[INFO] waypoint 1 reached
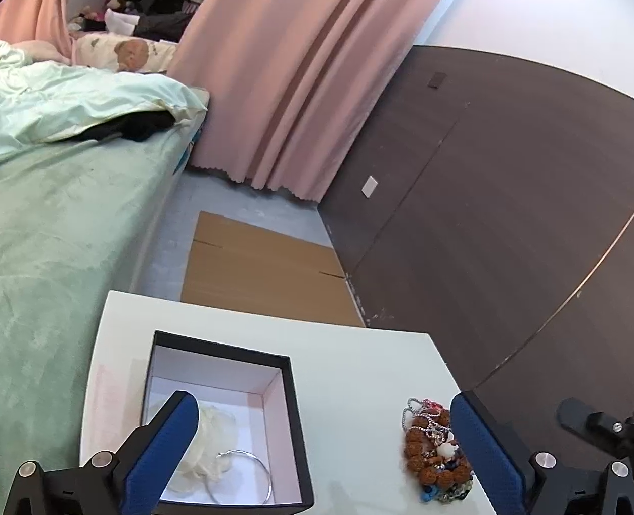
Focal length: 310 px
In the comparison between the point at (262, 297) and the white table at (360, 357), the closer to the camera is the white table at (360, 357).
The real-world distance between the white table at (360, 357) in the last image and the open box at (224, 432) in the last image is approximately 19.3 cm.
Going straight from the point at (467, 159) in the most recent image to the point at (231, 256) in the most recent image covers 91.0 cm.
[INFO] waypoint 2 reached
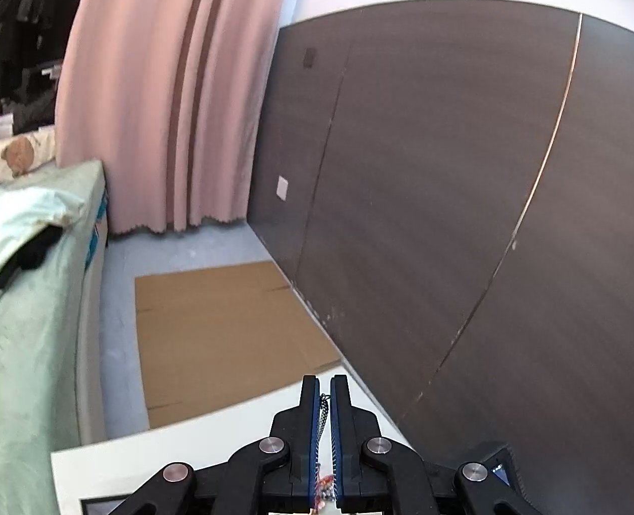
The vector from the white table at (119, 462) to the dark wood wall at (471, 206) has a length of 75.1 cm.
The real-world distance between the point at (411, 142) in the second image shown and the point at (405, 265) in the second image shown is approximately 32.3 cm.
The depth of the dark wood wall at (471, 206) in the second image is 60.6 cm.
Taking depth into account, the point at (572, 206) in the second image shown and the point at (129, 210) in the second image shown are 170.1 cm apart.
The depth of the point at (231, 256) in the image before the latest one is 113.8 cm.
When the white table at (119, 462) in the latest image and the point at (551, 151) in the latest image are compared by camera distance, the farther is the point at (551, 151) in the latest image.
